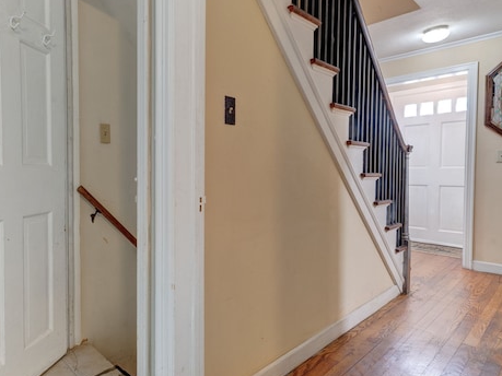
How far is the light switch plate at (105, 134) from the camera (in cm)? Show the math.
Endpoints: (105, 123), (105, 144)
True span ≈ 11.1 cm
Span in the image = 144 - 123 = 21 px
Focal length ≈ 330 px
Distance from the camera = focal length × true span / span in the image = 330 × 11.1 / 21 = 174.4 cm
